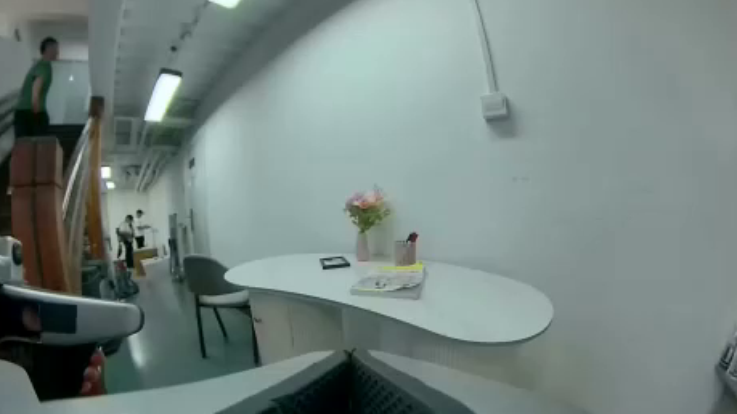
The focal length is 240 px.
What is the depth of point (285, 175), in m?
1.626
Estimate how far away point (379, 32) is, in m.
1.036
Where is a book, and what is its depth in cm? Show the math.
Pixel: (394, 280)
Edges: (360, 280), (424, 280)
Apparent size = 424 - 360 = 64 px
True size ≈ 19.5 cm
Distance from the camera = focal length * true size / apparent size = 240 * 19.5 / 64 = 73.1 cm
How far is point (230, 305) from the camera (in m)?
1.722
